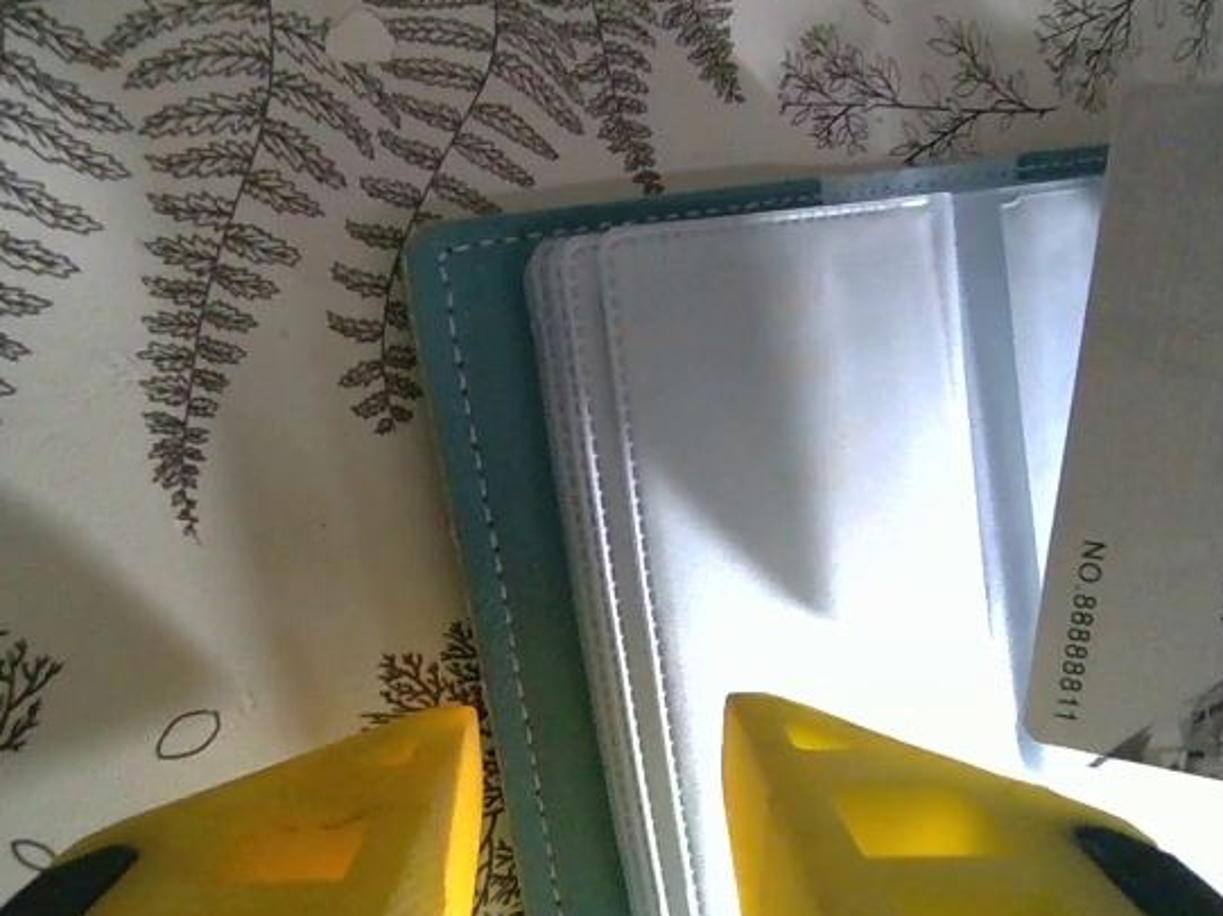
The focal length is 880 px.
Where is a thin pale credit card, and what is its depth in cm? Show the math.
Pixel: (1194, 396)
Edge pixels: (1163, 87), (1163, 765)
Size in the image = 765 - 87 = 678 px
Physical size ≈ 8.3 cm
Distance from the camera = focal length · physical size / size in the image = 880 · 8.3 / 678 = 10.8 cm
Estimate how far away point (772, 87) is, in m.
0.121
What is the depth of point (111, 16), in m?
0.084
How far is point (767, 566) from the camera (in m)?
0.105
